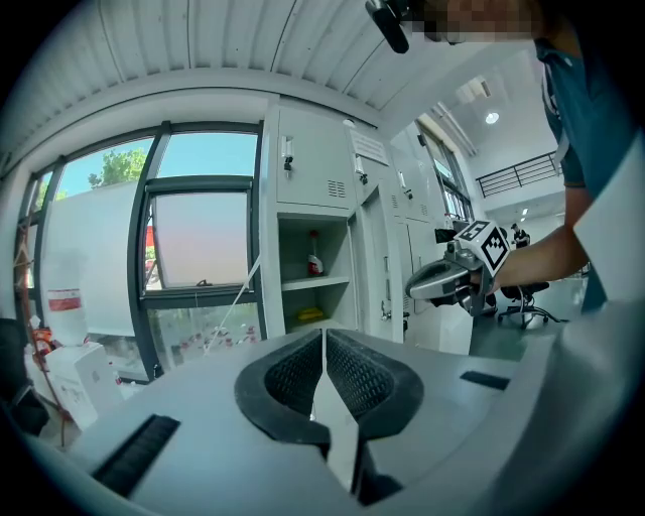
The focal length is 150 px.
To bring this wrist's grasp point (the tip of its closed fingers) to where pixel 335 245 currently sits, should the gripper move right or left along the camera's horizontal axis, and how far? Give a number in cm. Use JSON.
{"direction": "right", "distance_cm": 4.4}

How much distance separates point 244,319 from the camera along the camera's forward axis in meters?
1.047

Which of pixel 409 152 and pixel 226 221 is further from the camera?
pixel 409 152

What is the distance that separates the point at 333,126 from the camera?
1.845ft

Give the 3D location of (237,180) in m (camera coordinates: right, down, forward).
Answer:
(-0.675, -0.588, 1.042)

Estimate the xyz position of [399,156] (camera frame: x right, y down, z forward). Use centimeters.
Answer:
(45.3, -58.3, 75.4)

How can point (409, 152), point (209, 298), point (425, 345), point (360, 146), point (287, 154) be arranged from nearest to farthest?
1. point (287, 154)
2. point (360, 146)
3. point (425, 345)
4. point (209, 298)
5. point (409, 152)

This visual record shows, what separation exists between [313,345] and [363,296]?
449 millimetres

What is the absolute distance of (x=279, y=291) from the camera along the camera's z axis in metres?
0.407

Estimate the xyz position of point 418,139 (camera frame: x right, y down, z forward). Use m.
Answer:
(1.653, -2.001, 1.998)

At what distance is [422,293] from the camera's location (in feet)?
0.732

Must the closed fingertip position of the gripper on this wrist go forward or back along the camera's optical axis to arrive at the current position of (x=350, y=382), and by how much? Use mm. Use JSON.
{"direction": "back", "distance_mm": 36}

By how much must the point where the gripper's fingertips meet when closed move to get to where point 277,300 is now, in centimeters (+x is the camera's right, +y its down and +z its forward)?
(-13.3, 7.3, 29.2)

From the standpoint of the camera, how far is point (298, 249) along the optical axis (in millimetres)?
808

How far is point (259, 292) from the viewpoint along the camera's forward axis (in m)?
1.011

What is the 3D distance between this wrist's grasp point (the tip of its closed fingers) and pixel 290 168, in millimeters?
474

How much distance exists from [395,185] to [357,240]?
1.359ft

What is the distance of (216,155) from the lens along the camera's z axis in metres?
1.055

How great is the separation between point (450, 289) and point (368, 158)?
2.163 ft

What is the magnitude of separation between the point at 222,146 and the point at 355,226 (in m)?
1.490

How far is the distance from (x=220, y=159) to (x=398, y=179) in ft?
4.682

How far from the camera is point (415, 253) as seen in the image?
26.95 inches

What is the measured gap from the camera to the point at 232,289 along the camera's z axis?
1001mm

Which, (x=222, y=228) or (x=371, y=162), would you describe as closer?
(x=371, y=162)

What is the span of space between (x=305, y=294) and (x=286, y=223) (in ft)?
1.439

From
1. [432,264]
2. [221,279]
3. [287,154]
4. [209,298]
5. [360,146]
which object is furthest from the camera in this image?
[221,279]
